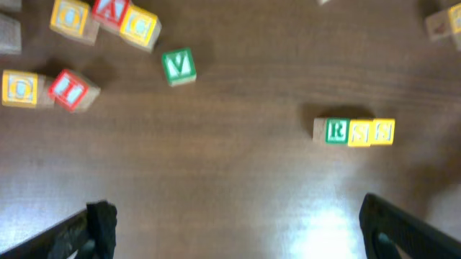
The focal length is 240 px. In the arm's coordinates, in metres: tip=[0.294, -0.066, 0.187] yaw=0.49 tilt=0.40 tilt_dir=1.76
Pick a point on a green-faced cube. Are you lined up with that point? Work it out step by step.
Green-faced cube: pixel (176, 60)
Going straight down, the gripper lands at: (210, 144)
Error right in the image ≈ -0.037 m
Error up in the image ≈ 0.094 m
Image right, in the arm's axes = (cos(yaw), sin(yaw)) = (cos(0.49), sin(0.49)) = (0.882, 0.471)
Image up, in the arm's axes = (-sin(yaw), cos(yaw)) = (-0.471, 0.882)
Move = error right · image right + error up · image up = -0.037 · (0.882, 0.471) + 0.094 · (-0.471, 0.882) = (-0.077, 0.065) m
Goal = tip + move = (0.294, -0.066) + (-0.077, 0.065) = (0.217, -0.001) m
Distance to move = √((-0.077)² + 0.065²) = 0.101 m
Lined up (within 0.02 m)? 0.101 ≥ 0.02, so no
